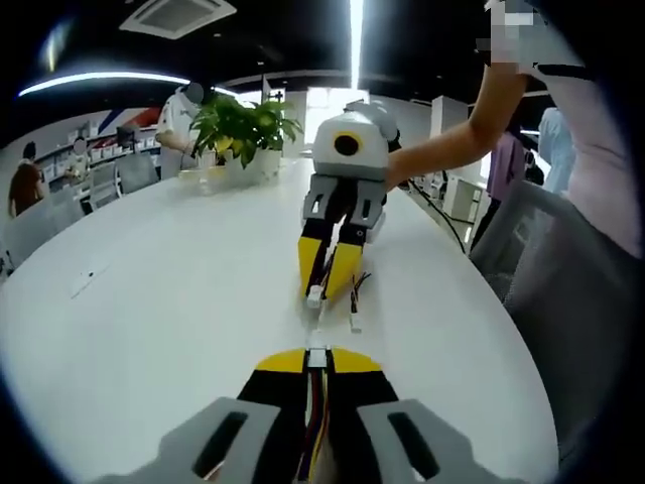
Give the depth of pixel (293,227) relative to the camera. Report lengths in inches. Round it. 14
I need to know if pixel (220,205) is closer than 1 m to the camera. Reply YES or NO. YES
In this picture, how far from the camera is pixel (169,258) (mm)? 245
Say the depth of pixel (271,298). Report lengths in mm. 200
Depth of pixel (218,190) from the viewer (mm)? 597
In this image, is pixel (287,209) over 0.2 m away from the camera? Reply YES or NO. YES
